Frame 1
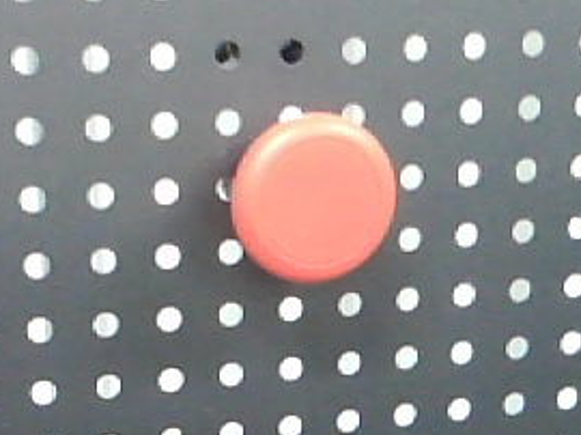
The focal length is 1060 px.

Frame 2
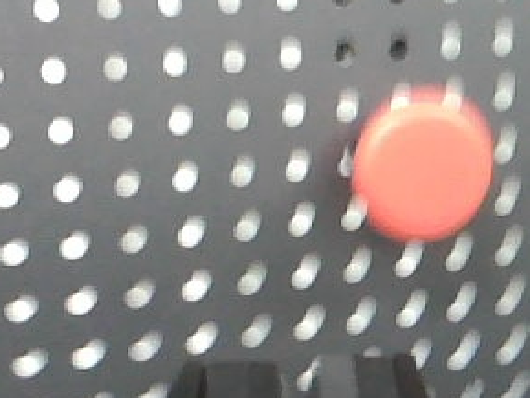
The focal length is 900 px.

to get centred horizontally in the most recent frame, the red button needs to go left.
